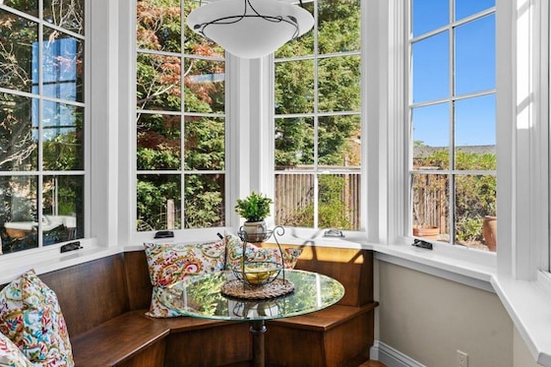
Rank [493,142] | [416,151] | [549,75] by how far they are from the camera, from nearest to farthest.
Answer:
[549,75] < [493,142] < [416,151]

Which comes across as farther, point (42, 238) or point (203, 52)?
point (203, 52)

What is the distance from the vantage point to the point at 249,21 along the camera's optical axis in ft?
5.30

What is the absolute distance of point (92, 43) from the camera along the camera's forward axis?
277 cm

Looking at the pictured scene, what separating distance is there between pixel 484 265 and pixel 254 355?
123cm

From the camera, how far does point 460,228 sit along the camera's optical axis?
97.2 inches

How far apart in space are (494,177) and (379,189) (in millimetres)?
759

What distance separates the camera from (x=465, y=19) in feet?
7.90

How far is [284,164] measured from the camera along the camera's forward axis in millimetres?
3218

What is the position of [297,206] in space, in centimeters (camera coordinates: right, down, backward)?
(16, 16, -320)

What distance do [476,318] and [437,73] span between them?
138 cm

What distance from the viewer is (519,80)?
1.93 meters

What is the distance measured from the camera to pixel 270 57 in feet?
10.6

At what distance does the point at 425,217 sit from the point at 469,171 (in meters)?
0.43

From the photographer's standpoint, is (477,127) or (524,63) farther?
(477,127)

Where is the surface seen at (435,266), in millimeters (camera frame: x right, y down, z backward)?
(857, 443, -2406)

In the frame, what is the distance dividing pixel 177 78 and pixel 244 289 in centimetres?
174

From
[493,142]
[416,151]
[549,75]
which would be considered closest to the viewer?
[549,75]

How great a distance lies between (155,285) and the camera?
2.72 metres

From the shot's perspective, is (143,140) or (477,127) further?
(143,140)

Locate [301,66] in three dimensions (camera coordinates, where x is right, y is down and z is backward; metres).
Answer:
(0.19, -0.85, -3.18)

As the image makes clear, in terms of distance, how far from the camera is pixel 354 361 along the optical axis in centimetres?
281

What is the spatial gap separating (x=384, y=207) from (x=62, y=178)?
2.01 meters
